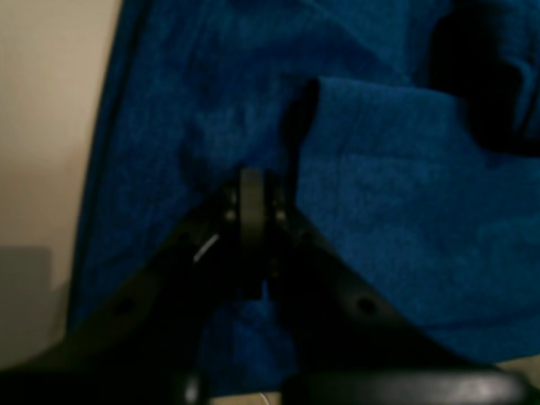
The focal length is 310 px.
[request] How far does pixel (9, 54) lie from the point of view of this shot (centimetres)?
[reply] roughly 8.4 cm
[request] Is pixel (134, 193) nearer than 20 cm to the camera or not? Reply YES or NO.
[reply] YES
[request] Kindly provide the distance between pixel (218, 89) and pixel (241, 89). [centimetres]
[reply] roughly 0.9 cm
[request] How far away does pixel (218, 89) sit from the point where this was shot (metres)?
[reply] roughly 0.113 m
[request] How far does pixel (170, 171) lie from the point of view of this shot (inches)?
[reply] roughly 4.2 in
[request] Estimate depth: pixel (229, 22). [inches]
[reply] roughly 4.2 in
